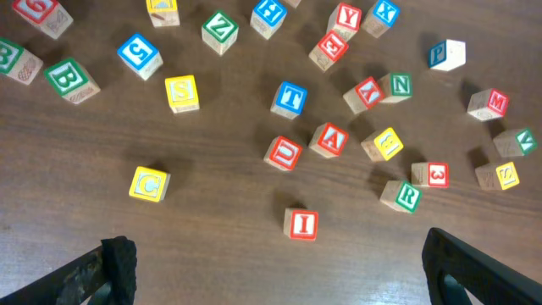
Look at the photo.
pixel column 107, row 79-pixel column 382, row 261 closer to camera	pixel column 107, row 79
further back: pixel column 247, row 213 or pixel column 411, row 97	pixel column 411, row 97
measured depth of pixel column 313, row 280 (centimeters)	33.1
